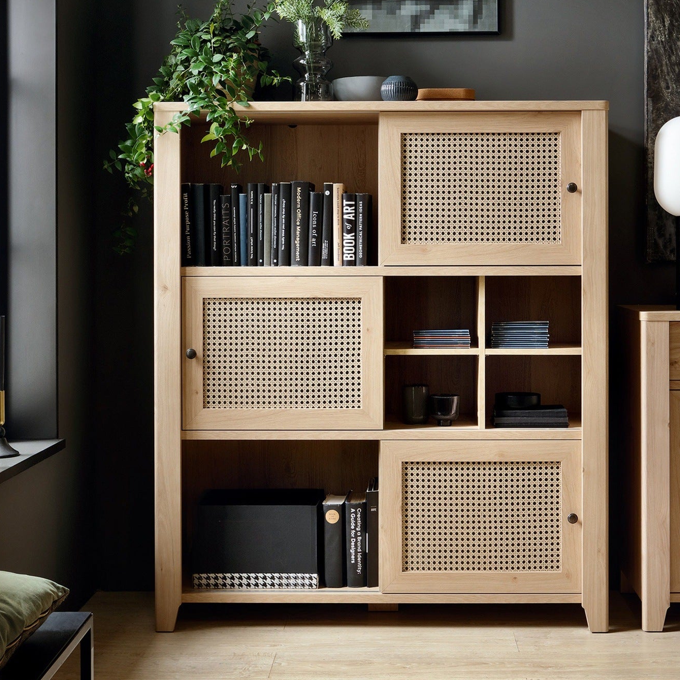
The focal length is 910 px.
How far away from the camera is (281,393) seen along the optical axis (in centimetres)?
265

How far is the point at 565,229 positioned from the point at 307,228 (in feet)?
2.45

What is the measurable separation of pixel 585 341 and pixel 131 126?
1461mm

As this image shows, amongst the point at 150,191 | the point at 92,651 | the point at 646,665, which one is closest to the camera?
the point at 92,651

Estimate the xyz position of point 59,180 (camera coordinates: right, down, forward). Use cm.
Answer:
(-81, -47, 267)

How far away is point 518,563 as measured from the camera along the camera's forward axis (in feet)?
8.62

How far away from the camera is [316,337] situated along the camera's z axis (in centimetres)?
263

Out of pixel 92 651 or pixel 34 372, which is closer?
pixel 92 651

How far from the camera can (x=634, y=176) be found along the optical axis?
291 cm

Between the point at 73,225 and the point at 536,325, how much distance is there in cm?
143

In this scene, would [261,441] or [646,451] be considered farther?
[261,441]

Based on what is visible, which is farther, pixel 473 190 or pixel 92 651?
pixel 473 190

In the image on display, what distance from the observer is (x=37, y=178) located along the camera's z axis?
2.64 metres

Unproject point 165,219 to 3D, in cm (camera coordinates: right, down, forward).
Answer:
(-50, -35, 263)

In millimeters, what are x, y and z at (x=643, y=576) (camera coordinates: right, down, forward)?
(874, 681, 2591)

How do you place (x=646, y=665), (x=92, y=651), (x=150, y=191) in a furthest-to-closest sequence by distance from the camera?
1. (x=150, y=191)
2. (x=646, y=665)
3. (x=92, y=651)

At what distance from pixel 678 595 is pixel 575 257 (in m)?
1.02

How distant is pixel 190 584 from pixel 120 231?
1105mm

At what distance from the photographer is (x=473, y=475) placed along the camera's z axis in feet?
8.63

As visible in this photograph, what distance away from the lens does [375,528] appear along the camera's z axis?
8.89 ft

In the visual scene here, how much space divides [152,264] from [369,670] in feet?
4.75

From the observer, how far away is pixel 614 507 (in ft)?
9.69

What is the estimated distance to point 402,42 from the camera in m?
2.92
